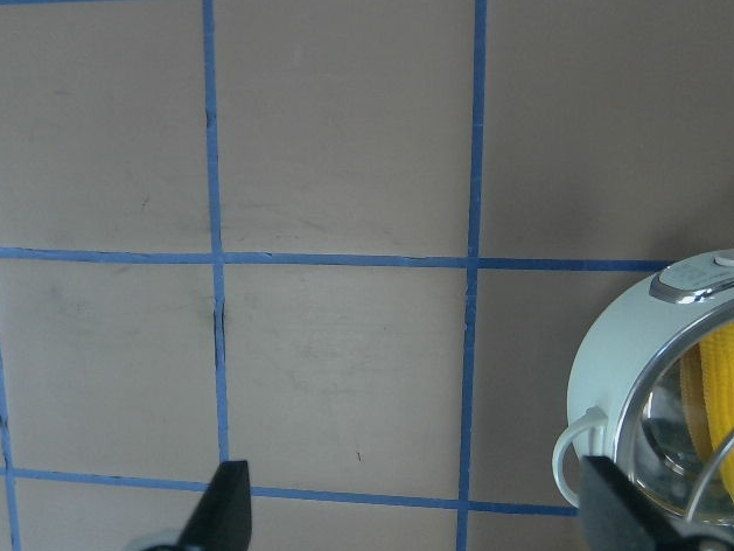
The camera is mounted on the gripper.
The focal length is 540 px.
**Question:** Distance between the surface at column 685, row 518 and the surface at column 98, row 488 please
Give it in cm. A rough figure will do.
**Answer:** Close to 55 cm.

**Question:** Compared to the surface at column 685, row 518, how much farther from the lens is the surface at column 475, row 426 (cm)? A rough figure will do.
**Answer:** Something like 10 cm.

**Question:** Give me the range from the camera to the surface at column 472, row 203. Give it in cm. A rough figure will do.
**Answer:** Roughly 48 cm from the viewpoint.

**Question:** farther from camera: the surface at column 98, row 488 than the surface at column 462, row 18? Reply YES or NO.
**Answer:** YES

